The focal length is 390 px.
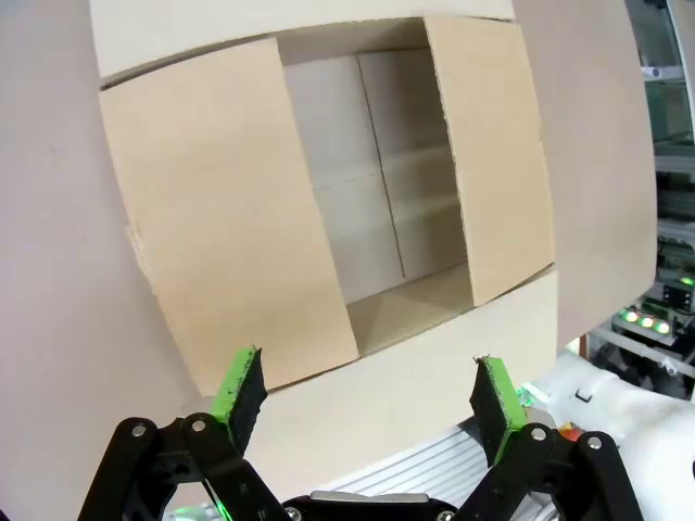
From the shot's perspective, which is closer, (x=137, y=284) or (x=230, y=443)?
(x=230, y=443)

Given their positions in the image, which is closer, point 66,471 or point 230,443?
point 230,443

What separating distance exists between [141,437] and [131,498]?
0.063 feet

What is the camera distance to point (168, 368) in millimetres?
332

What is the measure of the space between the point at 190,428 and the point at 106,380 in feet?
0.928

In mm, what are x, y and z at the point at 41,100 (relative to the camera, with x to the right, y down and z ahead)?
(-274, -158, 237)

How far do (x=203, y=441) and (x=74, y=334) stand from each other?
0.287 m

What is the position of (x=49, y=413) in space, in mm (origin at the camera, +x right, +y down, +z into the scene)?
(-288, 124, 274)

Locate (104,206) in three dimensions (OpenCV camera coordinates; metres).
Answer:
(-0.215, -0.064, 0.286)

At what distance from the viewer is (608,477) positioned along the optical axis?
0.073m

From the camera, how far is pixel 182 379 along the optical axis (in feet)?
1.116

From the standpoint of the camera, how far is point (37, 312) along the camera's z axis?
10.39 inches

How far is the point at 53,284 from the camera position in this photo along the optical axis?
0.270 metres

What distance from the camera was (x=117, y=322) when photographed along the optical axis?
30.4cm

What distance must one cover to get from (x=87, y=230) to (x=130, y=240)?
0.136 ft

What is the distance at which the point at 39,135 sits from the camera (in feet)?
0.797

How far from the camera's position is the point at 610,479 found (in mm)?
72

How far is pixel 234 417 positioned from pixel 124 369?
27.2 cm

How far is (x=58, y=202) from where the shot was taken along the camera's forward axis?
10.36 inches

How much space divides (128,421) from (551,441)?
0.375 feet
